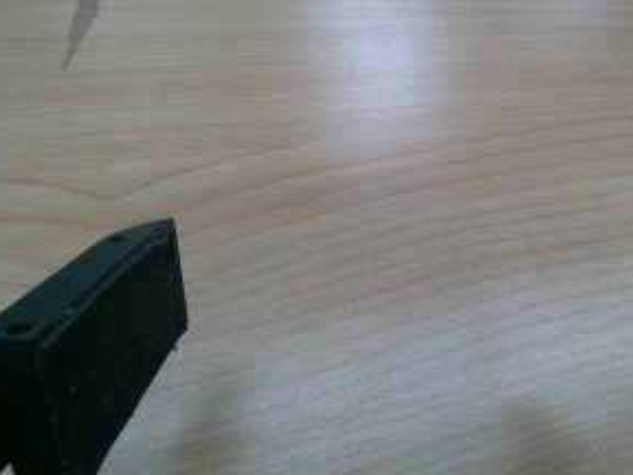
Estimate the camera's range to the spot at <324, 47>. In centimetres, please. -> about 18.8 cm
please estimate depth for the spot at <321, 93>
In centimetres, please. -> about 17.1 cm
Which sits in front relative to the camera, the spot at <236, 374> or the spot at <405, 20>? -> the spot at <236, 374>
How far is the spot at <269, 51> from where the picture was taken in centimetres? -> about 18.6 cm
